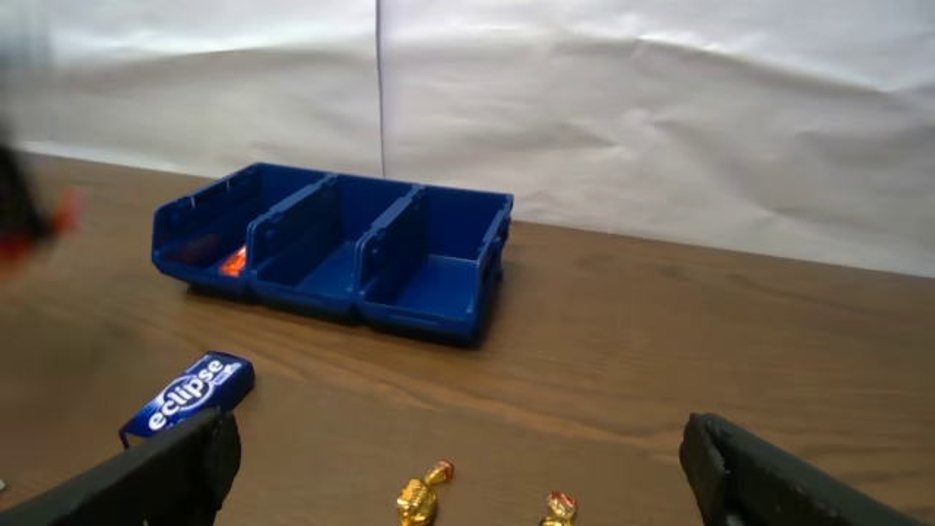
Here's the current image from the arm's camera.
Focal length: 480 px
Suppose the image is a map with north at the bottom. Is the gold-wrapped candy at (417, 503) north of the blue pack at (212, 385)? yes
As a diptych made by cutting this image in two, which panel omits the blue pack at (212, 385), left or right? right
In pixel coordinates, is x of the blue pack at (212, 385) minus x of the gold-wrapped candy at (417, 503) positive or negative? negative
